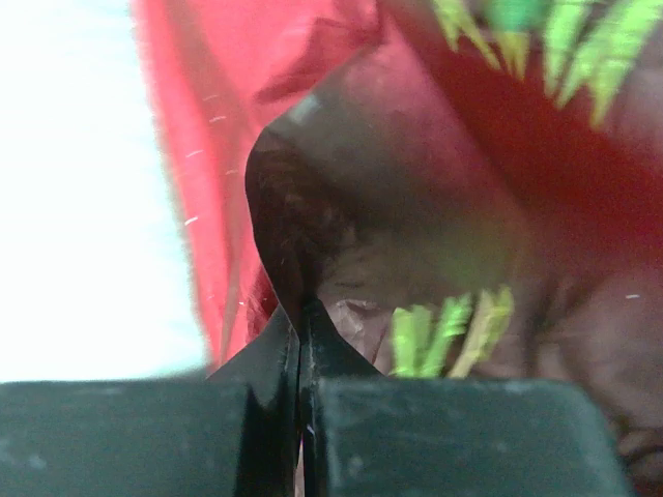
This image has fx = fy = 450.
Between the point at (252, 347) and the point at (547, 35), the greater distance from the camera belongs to the point at (547, 35).
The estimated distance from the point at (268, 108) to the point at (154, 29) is 60 millimeters.
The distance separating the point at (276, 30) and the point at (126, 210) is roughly 109 millimeters.
